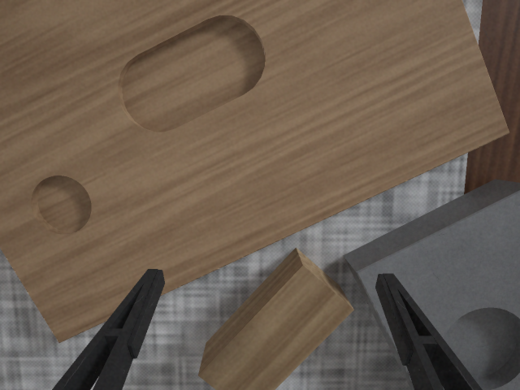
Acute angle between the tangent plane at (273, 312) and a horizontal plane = 0°
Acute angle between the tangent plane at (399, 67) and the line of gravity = 90°
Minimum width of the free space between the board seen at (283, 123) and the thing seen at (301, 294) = 1cm
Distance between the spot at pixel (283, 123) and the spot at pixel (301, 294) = 7cm
